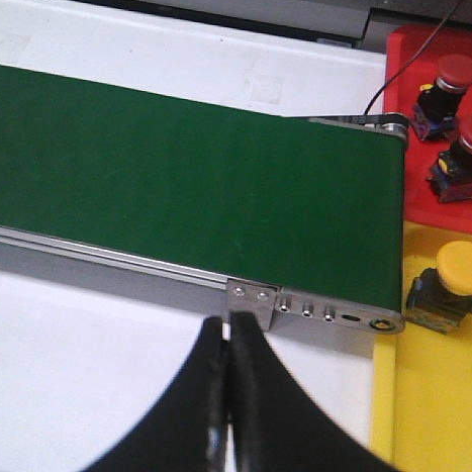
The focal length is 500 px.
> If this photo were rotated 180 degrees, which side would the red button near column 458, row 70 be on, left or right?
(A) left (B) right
(A)
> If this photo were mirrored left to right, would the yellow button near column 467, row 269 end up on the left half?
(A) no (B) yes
(B)
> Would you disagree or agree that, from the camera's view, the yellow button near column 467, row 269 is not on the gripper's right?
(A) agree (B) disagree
(B)
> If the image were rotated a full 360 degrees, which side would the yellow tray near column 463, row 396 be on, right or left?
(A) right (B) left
(A)
